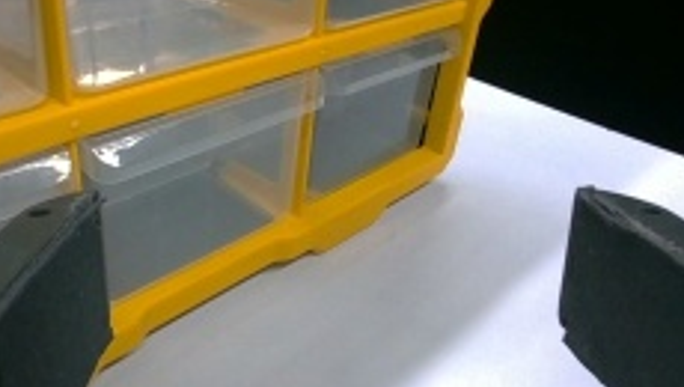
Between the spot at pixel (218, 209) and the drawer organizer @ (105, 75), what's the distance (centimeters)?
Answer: 9.3 centimeters or so.
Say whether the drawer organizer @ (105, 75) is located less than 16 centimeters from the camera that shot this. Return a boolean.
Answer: False
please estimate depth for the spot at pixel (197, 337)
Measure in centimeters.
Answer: Looks like 28.5 centimeters.
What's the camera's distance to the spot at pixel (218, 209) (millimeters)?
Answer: Depth: 288 millimeters.
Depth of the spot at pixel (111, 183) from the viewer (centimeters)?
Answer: 21.7 centimeters from the camera.
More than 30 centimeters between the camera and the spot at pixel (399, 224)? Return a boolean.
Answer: True
